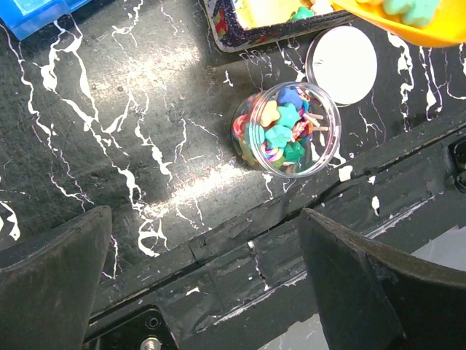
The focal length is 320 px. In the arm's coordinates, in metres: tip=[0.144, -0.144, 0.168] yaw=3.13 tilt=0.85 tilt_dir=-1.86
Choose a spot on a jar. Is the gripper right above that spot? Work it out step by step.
Jar: at (286, 130)
Going straight down, the gripper lands at: (156, 184)
Error right in the picture ~ 0.105 m
Error up in the picture ~ 0.050 m
Picture right, in the arm's axes = (cos(yaw), sin(yaw)) = (cos(3.13), sin(3.13)) = (-1.000, 0.012)
Picture up, in the arm's axes = (-sin(yaw), cos(yaw)) = (-0.012, -1.000)
Move = error right * picture right + error up * picture up = 0.105 * (-1.000, 0.012) + 0.050 * (-0.012, -1.000) = (-0.106, -0.049) m
Target = tip + move = (0.144, -0.144) + (-0.106, -0.049) = (0.038, -0.193) m
Length of the move = sqrt((-0.106)**2 + (-0.049)**2) = 0.117 m
Lined up (within 0.02 m)? 0.117 >= 0.02, so no
